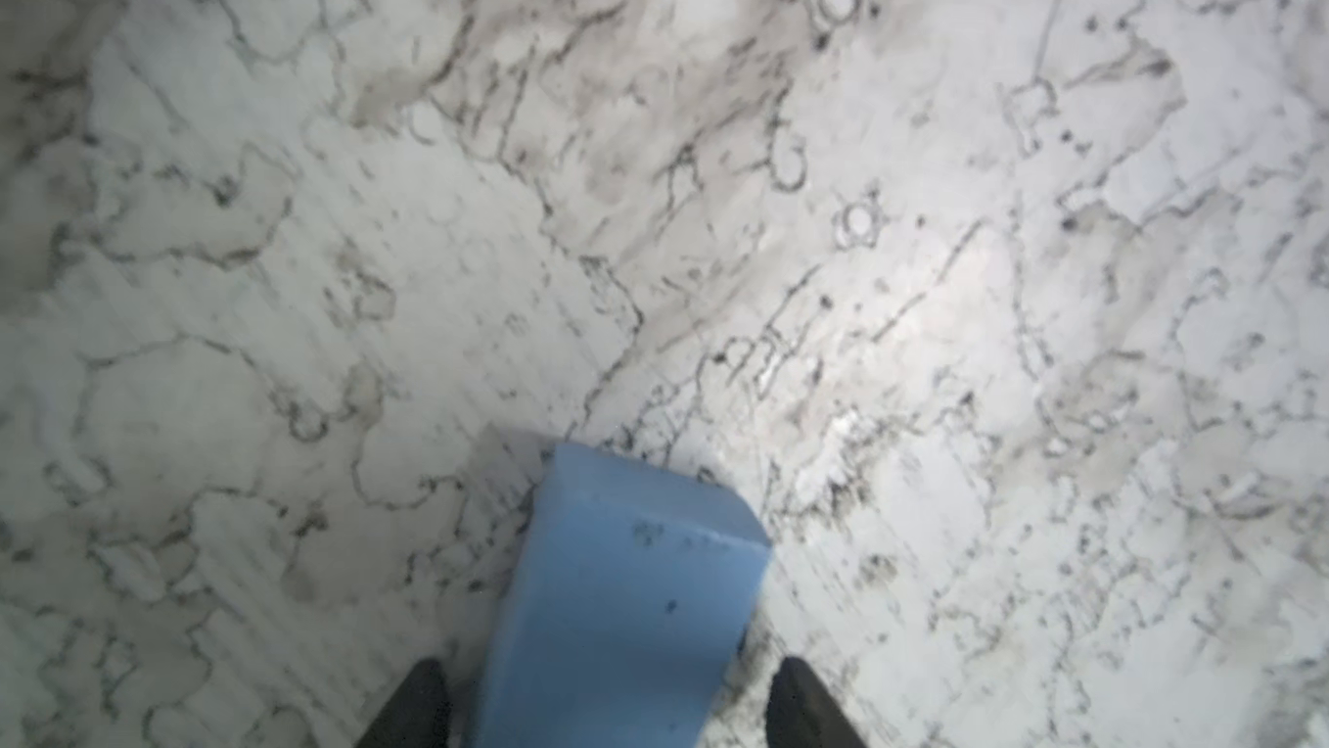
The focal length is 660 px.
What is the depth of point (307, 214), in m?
0.081
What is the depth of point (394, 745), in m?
0.076
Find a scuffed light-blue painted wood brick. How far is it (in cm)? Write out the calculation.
Location: (626, 609)
Endpoints: (486, 665), (701, 729)
Span in pixels = √((701 - 486)² + (729 - 665)²) = 224 px
Physical span ≈ 2.9 cm
Distance = focal length × physical span / span in pixels = 660 × 2.9 / 224 = 8.5 cm
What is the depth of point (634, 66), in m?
0.082
